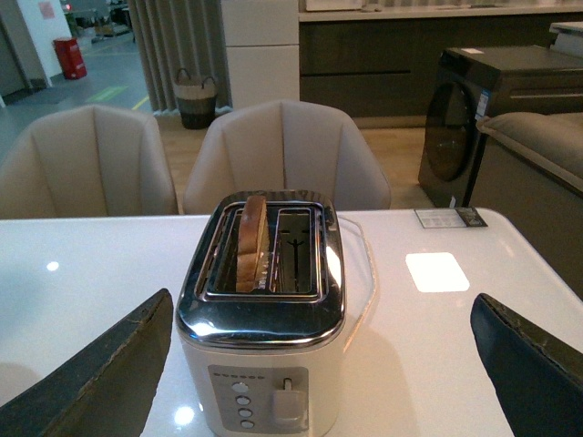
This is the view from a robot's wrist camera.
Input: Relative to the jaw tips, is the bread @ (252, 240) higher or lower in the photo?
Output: higher
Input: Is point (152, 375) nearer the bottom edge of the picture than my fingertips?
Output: yes
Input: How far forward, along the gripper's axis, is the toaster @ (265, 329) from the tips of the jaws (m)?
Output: 0.132 m
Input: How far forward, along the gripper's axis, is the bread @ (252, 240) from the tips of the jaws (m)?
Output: 0.214 m
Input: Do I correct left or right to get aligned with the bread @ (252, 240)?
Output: left
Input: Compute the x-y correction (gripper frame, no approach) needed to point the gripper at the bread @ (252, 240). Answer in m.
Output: left: 0.045 m, down: 0.118 m
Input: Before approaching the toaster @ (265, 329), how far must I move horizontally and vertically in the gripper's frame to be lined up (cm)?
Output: left: 2.9 cm, down: 14.9 cm
